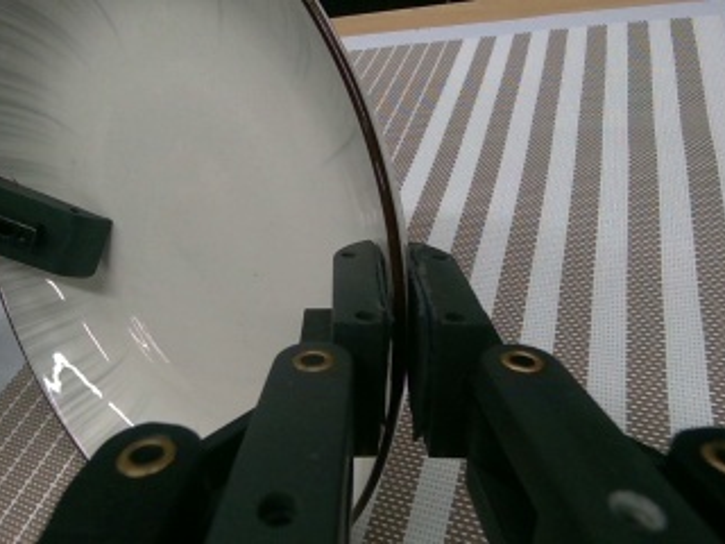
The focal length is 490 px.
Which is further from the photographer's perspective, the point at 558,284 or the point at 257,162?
the point at 558,284

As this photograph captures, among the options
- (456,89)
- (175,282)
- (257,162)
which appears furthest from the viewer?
(456,89)

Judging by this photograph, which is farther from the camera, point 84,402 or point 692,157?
point 692,157

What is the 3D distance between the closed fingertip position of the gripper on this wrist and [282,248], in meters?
0.04

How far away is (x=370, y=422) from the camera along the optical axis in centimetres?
7.8

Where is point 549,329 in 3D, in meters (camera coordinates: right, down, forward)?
(0.066, 0.020, 0.175)

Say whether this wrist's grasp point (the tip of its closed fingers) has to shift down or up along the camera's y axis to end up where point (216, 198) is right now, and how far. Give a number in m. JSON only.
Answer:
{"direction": "up", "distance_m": 0.030}

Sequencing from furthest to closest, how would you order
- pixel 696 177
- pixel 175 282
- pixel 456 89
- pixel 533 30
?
pixel 533 30 > pixel 456 89 > pixel 696 177 > pixel 175 282

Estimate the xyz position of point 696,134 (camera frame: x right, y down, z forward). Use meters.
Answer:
(0.152, -0.062, 0.226)

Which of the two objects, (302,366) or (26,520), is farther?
(26,520)

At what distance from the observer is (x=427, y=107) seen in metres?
0.29

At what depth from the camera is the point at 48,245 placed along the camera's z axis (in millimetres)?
163

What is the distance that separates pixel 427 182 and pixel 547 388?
193 mm

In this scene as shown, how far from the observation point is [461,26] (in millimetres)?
360

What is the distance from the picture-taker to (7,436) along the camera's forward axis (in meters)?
0.20

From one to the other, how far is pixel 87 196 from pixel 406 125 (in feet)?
0.58

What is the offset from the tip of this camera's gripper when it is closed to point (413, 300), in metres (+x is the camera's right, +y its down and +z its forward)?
(0.003, -0.001, -0.022)

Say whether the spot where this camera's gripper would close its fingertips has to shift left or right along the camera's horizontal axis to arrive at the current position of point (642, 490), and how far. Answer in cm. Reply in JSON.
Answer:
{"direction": "right", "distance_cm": 2.0}

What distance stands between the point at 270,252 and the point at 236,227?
1.6cm

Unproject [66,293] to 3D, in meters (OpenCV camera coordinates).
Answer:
(-0.112, 0.008, 0.182)

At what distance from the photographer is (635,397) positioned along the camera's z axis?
0.501 ft

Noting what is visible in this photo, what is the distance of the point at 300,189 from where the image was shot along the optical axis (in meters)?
0.13

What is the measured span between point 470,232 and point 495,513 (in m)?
0.16

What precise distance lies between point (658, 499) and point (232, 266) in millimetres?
133

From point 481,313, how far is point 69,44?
0.16m

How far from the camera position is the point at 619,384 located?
0.513 ft

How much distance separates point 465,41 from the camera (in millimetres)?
339
